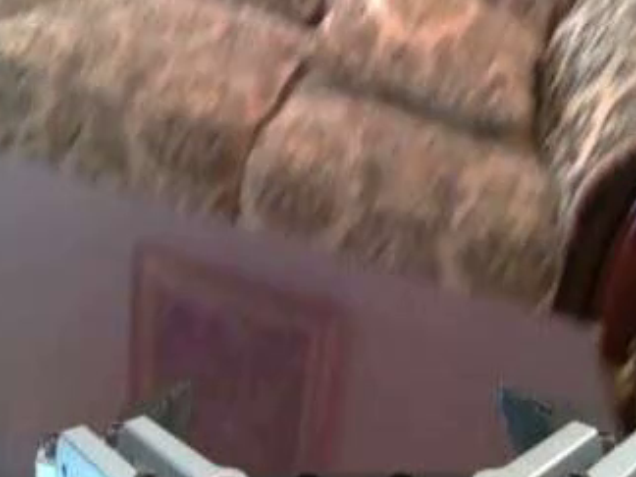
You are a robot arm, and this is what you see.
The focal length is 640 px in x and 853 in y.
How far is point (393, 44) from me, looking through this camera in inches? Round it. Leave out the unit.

46

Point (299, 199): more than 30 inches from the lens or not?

yes

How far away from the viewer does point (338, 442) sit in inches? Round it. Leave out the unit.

20

